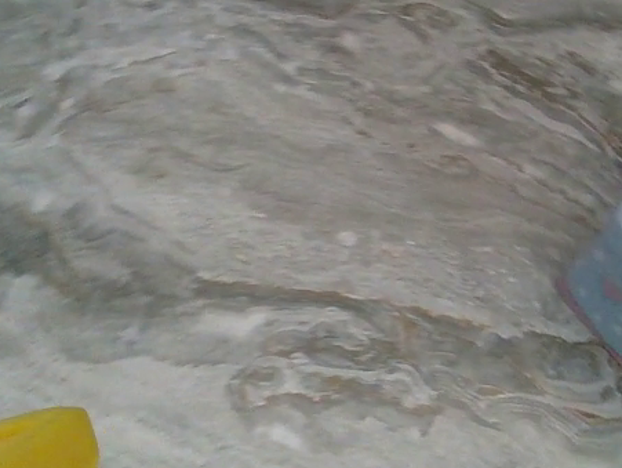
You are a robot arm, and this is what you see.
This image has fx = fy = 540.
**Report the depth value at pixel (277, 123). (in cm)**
36.2 centimeters

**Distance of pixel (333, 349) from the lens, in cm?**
28.4 centimeters

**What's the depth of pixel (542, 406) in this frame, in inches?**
10.7 inches

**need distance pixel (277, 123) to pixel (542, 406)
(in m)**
0.234 meters

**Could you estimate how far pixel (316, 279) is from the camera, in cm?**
30.4 centimeters

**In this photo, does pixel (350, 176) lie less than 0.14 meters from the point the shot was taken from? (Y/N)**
N

